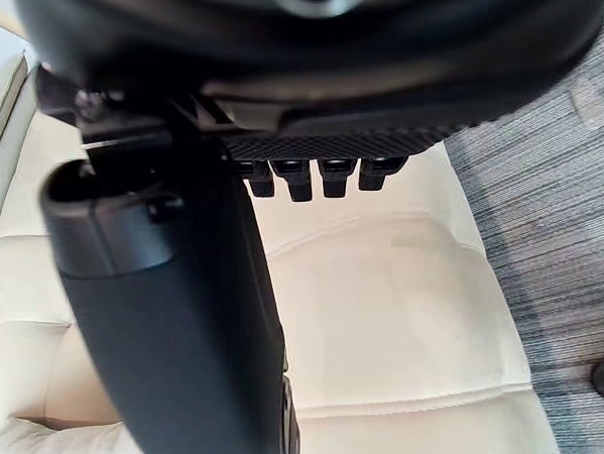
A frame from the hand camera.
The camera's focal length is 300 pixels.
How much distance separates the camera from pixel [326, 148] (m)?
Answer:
0.075
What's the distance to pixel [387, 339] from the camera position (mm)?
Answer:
303
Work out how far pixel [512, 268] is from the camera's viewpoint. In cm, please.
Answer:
68.7
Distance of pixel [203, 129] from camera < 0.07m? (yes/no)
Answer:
Yes
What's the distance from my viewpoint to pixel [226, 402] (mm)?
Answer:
62
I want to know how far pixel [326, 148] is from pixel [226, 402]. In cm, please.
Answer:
6.1
